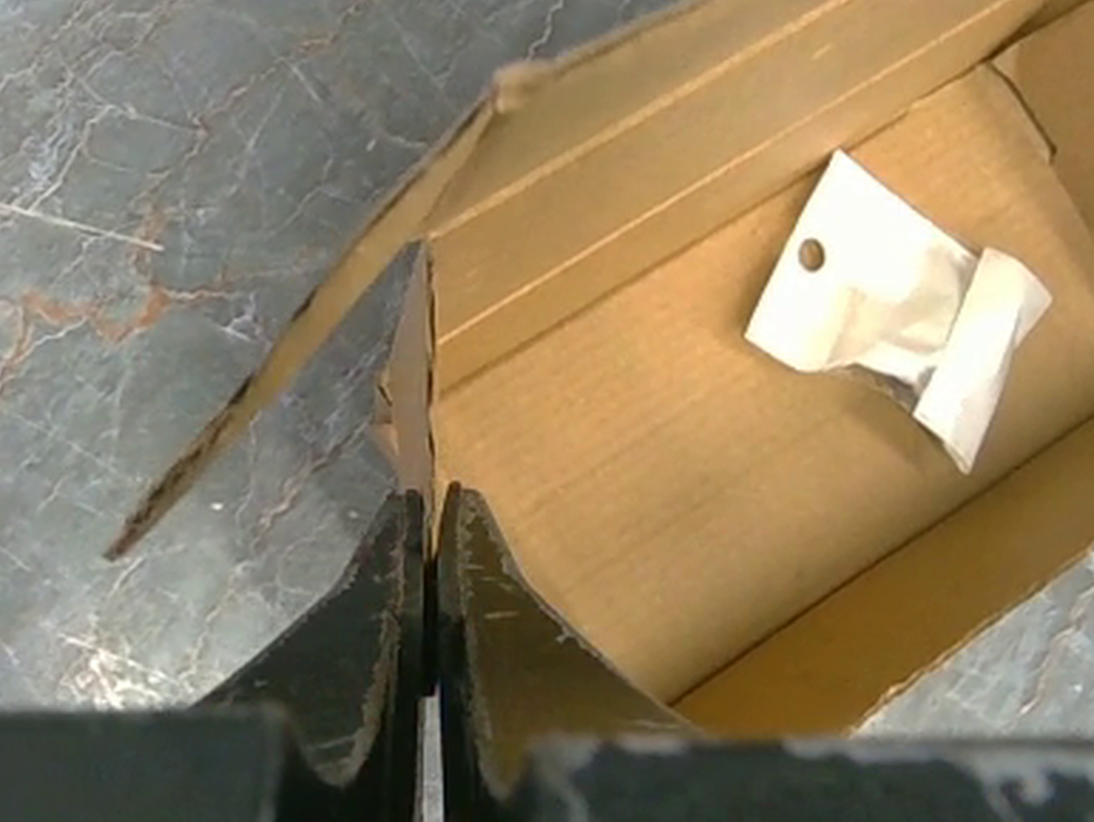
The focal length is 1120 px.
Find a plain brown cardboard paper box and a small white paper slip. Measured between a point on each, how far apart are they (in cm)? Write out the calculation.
Plain brown cardboard paper box: pixel (745, 524), depth ≈ 25.0 cm
Small white paper slip: pixel (876, 291), depth ≈ 25.2 cm
Offset in the image plane ≈ 6.1 cm
Depth offset = 25.2 − 25.0 = 0.2 cm
Straight-line distance = √(offset in the image plane² + depth offset²) = √(6.1² + 0.2²) = 6.1 cm
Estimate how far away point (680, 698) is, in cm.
24.7
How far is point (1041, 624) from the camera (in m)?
0.263
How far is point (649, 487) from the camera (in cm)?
24.8
